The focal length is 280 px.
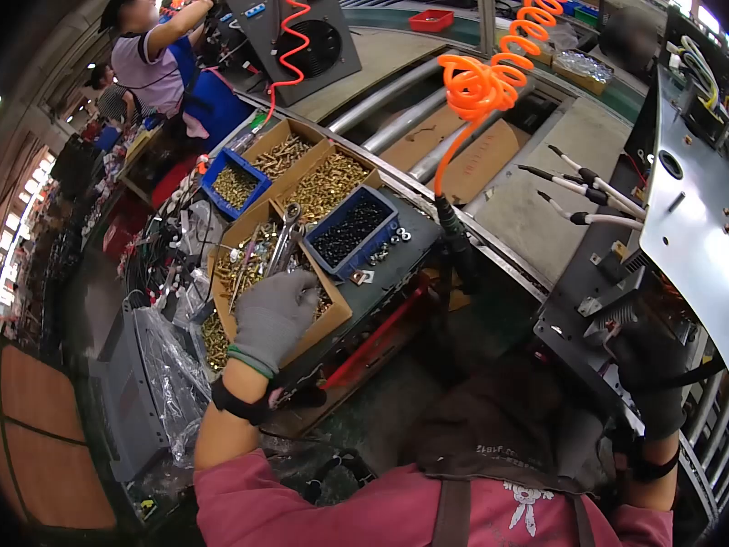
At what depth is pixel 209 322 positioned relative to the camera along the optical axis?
1.544ft

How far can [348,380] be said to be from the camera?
774 mm

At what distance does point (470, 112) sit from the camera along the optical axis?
0.242 metres

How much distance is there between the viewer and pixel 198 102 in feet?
2.362

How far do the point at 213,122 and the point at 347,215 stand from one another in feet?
2.324

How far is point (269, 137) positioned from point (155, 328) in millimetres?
487

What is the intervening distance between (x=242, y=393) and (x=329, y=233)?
0.294 m

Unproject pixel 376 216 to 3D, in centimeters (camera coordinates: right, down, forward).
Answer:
(1.9, -9.2, 44.6)

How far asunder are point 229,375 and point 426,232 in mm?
349

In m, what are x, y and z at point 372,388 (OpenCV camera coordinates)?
(0.034, 0.480, 1.108)

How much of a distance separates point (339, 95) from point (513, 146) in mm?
523

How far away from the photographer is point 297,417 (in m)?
0.781

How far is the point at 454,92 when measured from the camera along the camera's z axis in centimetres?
22.9

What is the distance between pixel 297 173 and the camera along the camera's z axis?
520mm

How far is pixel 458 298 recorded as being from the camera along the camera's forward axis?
1.026m

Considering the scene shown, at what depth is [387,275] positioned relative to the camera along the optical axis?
0.436 meters

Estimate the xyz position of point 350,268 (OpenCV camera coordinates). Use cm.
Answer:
(-2.2, -0.9, 44.7)

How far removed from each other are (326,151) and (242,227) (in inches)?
8.82
